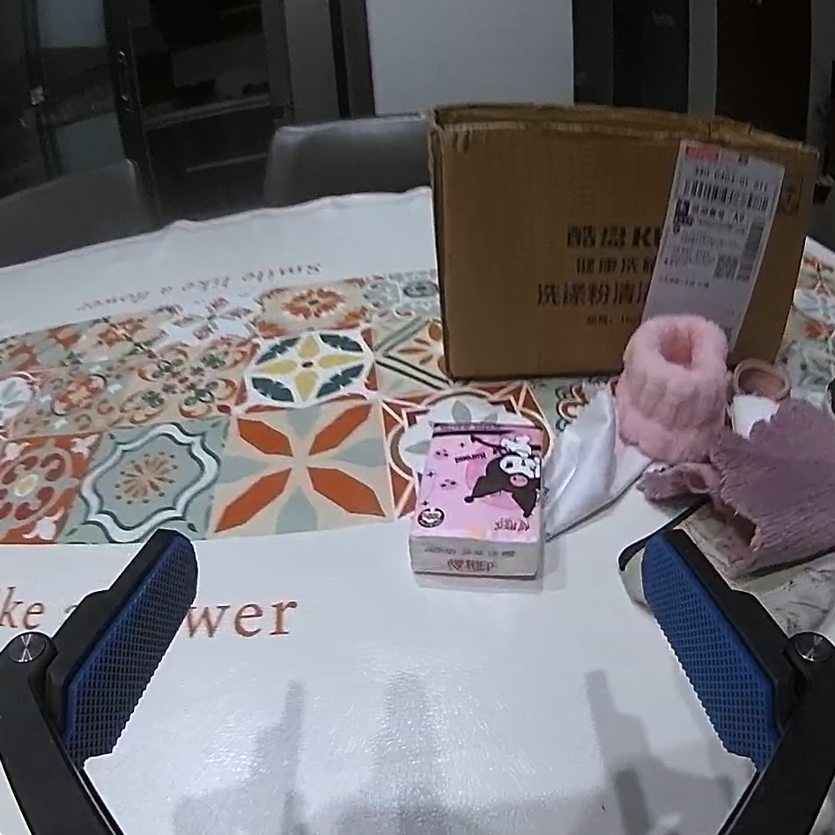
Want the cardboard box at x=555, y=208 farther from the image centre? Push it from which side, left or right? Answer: left
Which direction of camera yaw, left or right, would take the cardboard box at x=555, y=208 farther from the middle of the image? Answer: left
